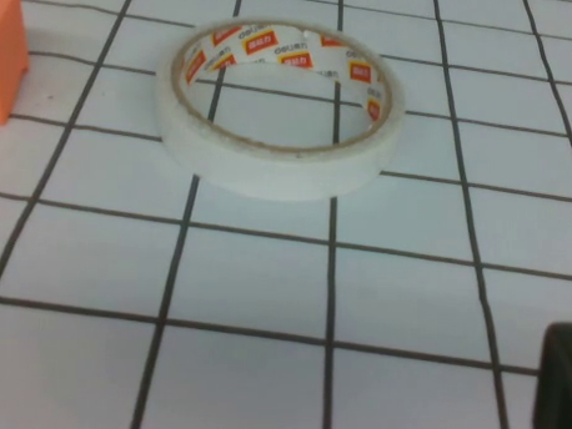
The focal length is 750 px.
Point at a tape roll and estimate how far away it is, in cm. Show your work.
Pixel: (254, 168)
Opposite edges: (158, 99), (403, 120)
Apparent size = √((403 - 158)² + (120 - 99)²) = 246 px
Physical size ≈ 8.9 cm
Depth = focal length × physical size / apparent size = 750 × 8.9 / 246 = 27.1 cm
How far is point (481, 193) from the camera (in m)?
0.276
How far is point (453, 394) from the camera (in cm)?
21.0
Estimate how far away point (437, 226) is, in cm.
26.0
